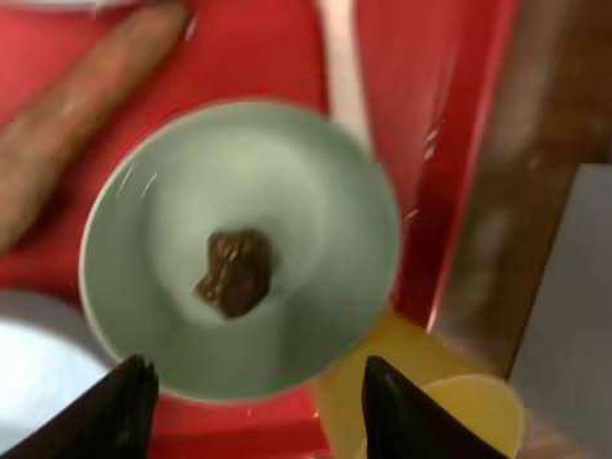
(1) the light teal bowl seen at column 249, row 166 relative to the jaws, all three axes please
Solution: 0.4 cm to the left, 1.7 cm up, 10.7 cm forward
